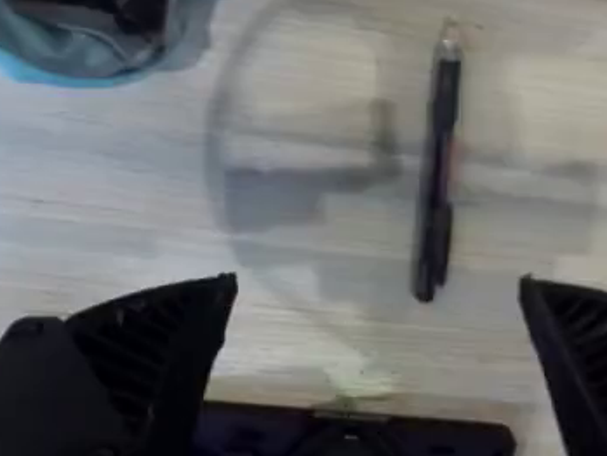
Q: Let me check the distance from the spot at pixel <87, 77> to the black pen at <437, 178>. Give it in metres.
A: 0.169 metres
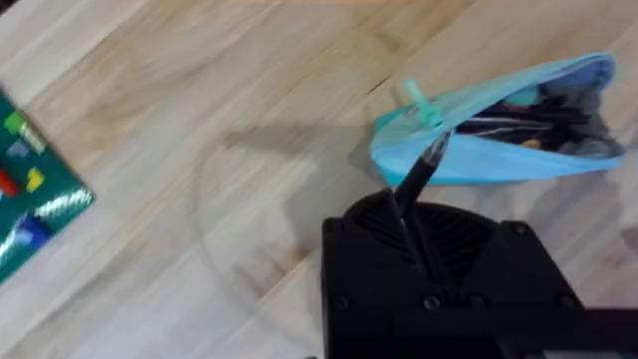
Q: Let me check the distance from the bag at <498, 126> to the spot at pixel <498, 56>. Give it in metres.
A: 0.098 metres
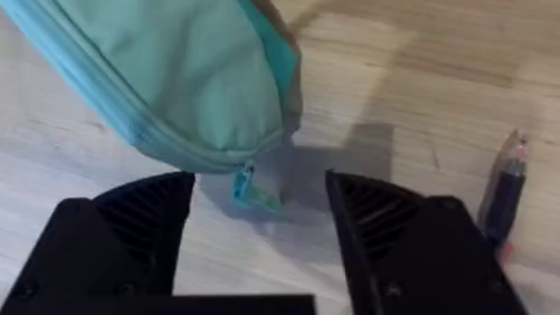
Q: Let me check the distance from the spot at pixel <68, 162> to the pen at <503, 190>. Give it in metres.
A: 0.262 metres
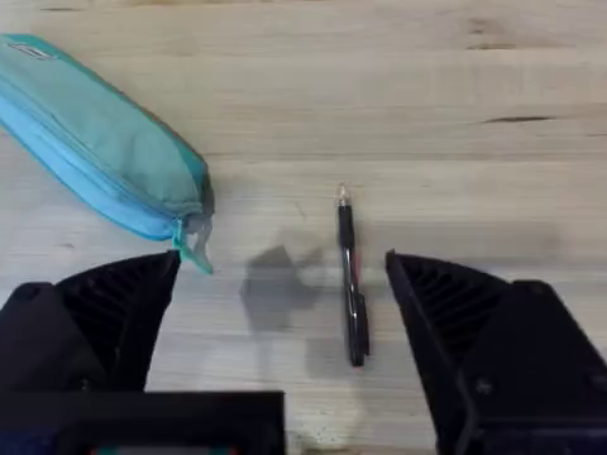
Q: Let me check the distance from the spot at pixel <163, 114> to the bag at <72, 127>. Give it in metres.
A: 0.101 metres
